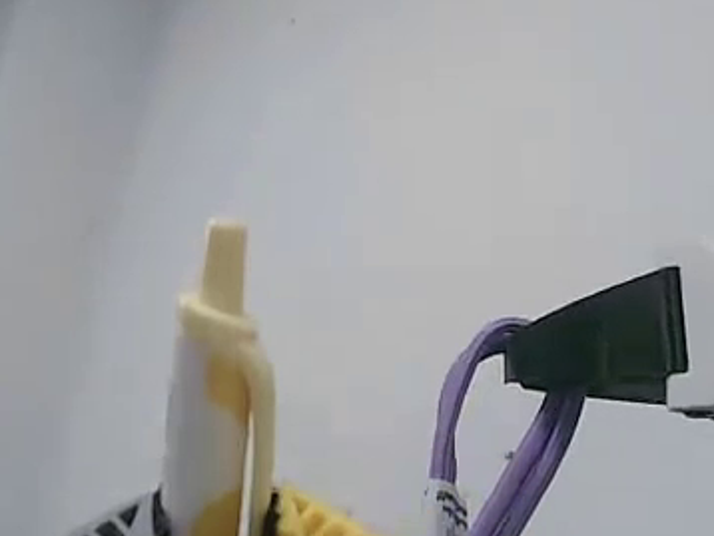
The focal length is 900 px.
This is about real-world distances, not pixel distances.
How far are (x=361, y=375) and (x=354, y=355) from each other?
3.4cm

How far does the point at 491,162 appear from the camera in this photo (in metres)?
1.143

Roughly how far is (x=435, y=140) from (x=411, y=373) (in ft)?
1.033

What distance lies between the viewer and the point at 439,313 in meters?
1.145

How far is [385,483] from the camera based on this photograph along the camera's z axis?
114.3cm

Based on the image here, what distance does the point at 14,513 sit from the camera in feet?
6.421

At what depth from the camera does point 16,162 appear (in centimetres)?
203.1

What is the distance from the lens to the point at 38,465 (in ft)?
6.534

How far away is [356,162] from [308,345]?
282 mm

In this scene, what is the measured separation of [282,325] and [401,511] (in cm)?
38.8

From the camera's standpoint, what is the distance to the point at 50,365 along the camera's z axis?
2030 mm

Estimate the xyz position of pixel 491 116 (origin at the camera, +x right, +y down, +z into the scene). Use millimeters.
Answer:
(168, -191, 1163)

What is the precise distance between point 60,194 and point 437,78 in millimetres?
1148

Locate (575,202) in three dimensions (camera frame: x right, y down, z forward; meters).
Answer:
(0.237, -0.073, 1.030)

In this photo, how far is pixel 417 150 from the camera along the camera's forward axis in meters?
1.254

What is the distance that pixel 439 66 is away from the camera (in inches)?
49.75

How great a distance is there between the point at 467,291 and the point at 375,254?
0.624ft

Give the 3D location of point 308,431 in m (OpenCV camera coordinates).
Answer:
(-0.069, 0.230, 1.287)
